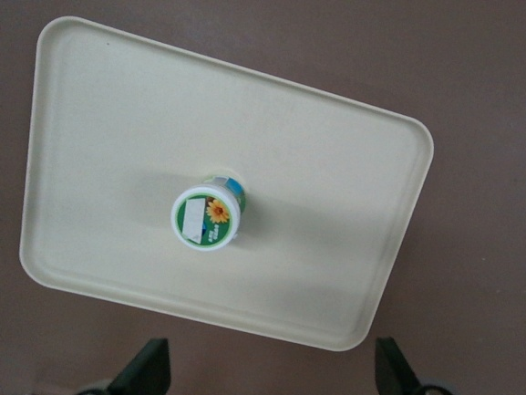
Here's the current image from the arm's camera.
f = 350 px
gripper-frame offset to the sunflower? 4.9 cm left / 4.5 cm up / 11.3 cm forward
